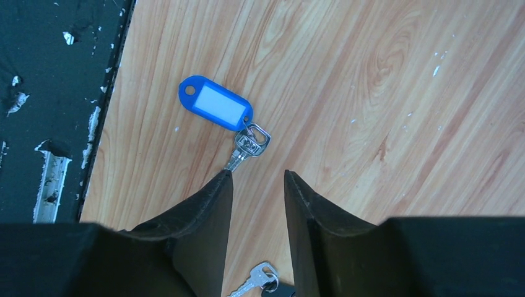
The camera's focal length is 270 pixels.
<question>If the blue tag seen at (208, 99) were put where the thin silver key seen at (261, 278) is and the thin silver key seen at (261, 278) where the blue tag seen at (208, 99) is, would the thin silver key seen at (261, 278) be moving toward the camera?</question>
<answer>yes</answer>
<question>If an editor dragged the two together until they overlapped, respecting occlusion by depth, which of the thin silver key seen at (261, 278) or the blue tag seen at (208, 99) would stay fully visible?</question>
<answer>the blue tag</answer>
